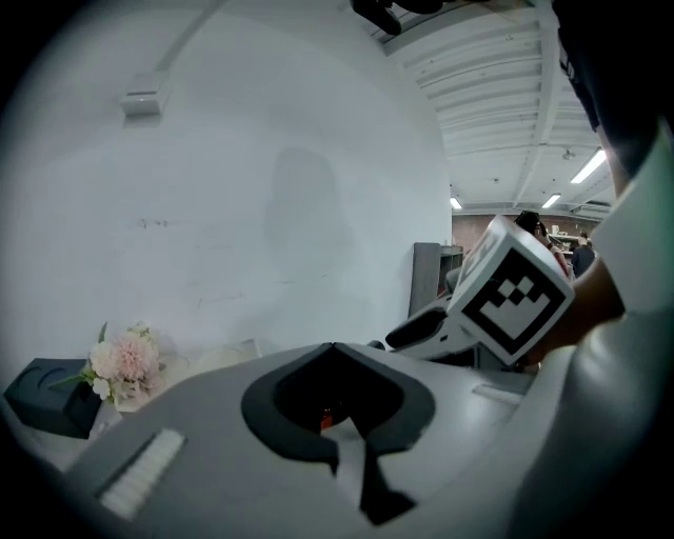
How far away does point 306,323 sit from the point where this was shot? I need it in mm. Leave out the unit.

398

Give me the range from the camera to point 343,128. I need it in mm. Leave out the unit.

411

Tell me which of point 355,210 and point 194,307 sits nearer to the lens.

point 194,307

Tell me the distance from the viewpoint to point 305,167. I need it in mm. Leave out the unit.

351

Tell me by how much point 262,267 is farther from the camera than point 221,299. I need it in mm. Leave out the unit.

52

